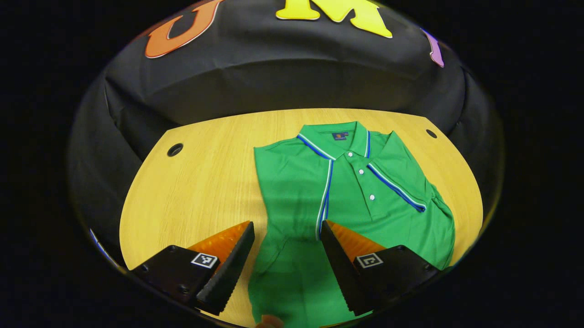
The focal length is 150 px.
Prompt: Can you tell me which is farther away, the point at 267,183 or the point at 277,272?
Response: point at 267,183

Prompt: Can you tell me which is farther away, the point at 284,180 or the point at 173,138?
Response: point at 173,138

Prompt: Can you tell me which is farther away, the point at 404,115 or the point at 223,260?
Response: point at 404,115

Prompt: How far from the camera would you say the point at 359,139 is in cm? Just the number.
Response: 28.3

